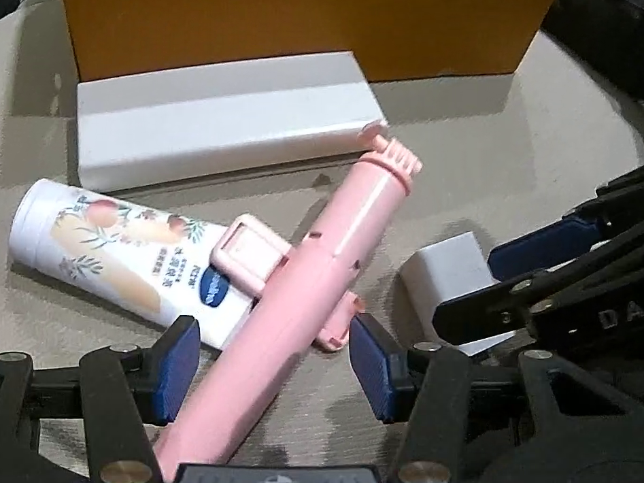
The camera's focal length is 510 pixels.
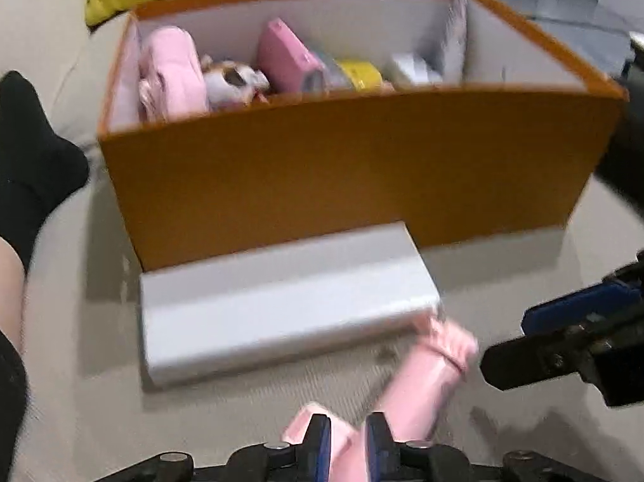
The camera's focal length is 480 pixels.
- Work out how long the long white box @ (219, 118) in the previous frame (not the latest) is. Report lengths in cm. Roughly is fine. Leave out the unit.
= 15
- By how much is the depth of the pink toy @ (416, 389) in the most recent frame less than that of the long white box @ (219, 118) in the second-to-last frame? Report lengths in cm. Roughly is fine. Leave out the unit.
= 4
